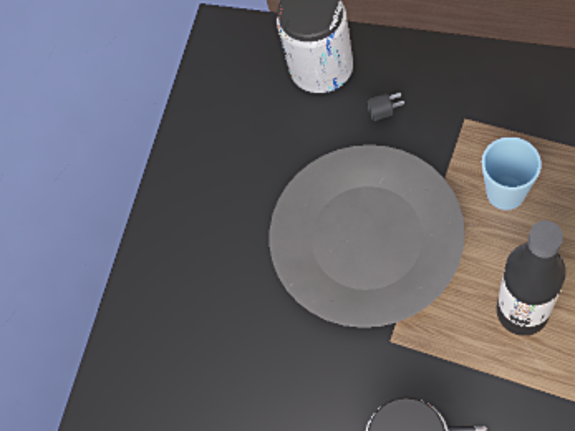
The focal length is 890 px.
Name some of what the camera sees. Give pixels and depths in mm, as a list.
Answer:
- jar (315,37): 1043 mm

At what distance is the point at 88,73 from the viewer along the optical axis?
1981 mm

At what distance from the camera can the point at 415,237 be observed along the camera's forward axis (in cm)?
105.7

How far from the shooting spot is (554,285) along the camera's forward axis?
861mm

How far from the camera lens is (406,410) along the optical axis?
0.88 m

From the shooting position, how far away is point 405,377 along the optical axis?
1.00m

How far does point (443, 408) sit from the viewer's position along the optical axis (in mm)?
979
